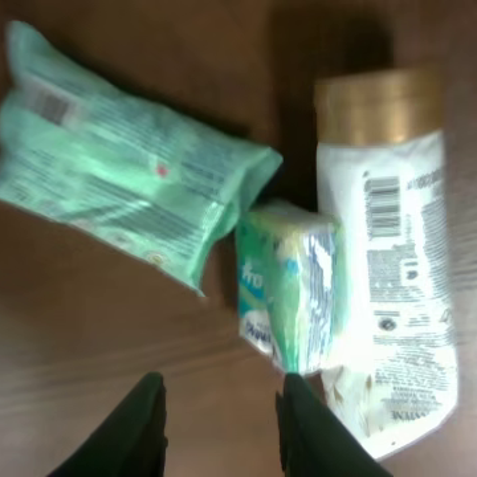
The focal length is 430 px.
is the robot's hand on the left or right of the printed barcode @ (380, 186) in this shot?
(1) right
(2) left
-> (2)
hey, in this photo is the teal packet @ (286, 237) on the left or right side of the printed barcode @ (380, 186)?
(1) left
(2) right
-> (1)
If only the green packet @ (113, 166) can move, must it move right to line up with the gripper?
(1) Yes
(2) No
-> (1)
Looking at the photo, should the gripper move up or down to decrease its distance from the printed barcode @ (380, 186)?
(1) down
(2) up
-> (2)
